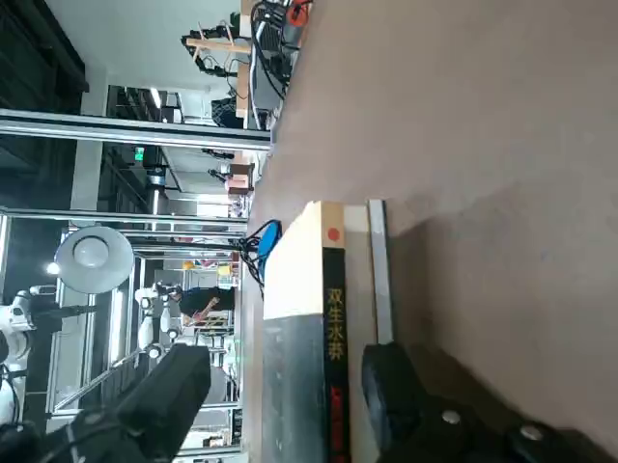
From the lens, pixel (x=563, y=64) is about 4.1 in away.
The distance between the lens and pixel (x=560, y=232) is 4.1 in.
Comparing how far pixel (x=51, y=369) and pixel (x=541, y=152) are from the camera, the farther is pixel (x=51, y=369).
